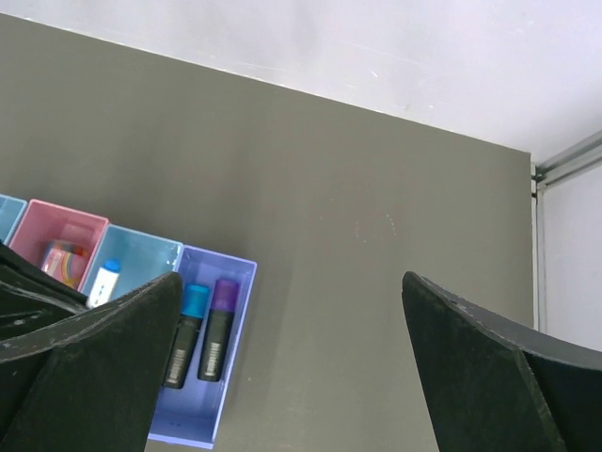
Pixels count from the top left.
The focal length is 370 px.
Work out how far the pink bin at pixel column 45, row 225 is from the point at column 133, row 382.
(A) 75 centimeters
(B) 34 centimeters
(C) 163 centimeters
B
How much deeper does the point at column 399, row 285 sit in the image than the pink bin at pixel column 45, row 225?
(A) 5 centimeters
(B) 9 centimeters
B
I wonder if the point at column 263, row 114 is further away from the camera than the point at column 36, row 365.
(A) No
(B) Yes
B
closer to camera: the point at column 351, row 337 or the point at column 133, row 382?
(A) the point at column 133, row 382
(B) the point at column 351, row 337
A
Ranking the point at column 535, row 153 and the point at column 302, row 271 by distance from the camera, which comes out farther?
(A) the point at column 302, row 271
(B) the point at column 535, row 153
B
